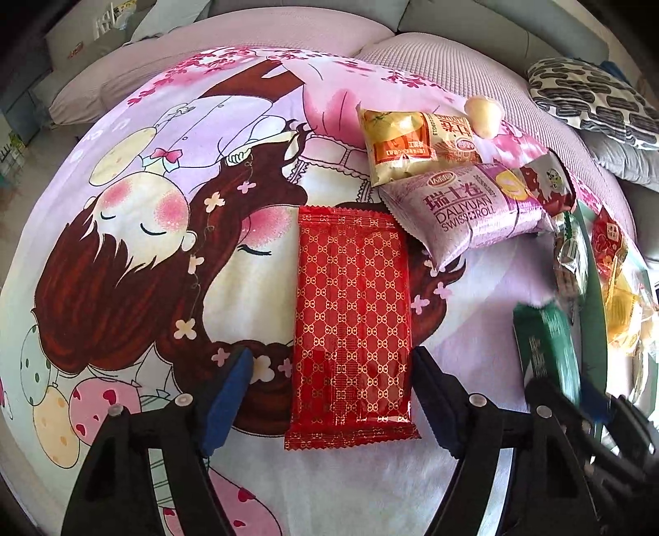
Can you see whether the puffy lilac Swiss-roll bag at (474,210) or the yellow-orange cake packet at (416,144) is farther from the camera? yellow-orange cake packet
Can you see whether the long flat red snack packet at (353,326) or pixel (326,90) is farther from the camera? pixel (326,90)
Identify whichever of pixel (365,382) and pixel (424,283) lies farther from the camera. pixel (424,283)
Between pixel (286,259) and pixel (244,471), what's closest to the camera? pixel (244,471)
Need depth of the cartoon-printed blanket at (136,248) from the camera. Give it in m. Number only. 0.12
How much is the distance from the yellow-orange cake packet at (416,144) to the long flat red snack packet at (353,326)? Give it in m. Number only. 0.12
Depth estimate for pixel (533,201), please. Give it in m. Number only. 0.11
